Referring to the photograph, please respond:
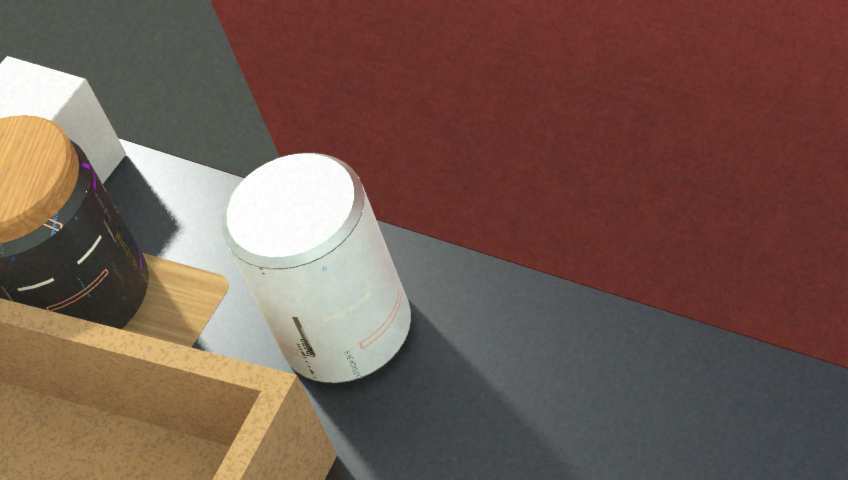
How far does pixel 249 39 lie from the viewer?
60.96 inches

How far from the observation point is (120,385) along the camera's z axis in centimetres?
90.2

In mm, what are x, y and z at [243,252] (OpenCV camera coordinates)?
(-89, 6, 846)

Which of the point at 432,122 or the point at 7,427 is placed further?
the point at 432,122

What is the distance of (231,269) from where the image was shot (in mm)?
987

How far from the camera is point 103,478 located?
91.2 cm

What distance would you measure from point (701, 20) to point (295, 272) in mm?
485

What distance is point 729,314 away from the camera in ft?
4.910

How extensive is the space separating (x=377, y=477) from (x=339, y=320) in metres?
0.083

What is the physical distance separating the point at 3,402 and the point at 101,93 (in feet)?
4.667

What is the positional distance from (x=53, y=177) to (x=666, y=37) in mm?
522

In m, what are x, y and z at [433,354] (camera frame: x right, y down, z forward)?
(0.005, 0.061, 0.917)

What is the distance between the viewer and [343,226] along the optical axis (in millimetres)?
841

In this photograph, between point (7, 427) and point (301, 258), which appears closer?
point (301, 258)

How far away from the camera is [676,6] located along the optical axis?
121.6 centimetres

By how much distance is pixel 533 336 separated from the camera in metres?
0.910

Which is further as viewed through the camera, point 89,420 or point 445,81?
point 445,81

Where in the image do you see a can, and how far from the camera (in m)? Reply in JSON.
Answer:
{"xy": [318, 266], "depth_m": 0.840}
